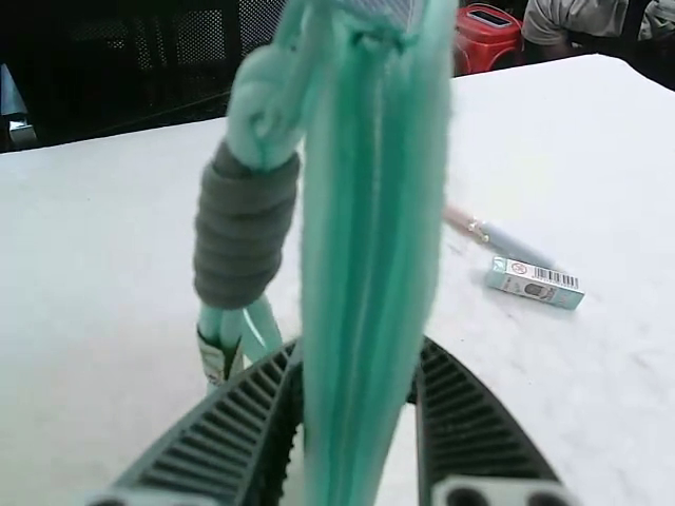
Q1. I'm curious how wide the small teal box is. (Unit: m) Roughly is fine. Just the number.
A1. 0.02

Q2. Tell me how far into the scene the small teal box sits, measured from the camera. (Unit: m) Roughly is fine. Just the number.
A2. 0.32

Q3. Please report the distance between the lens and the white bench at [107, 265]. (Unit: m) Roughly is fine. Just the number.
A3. 0.32

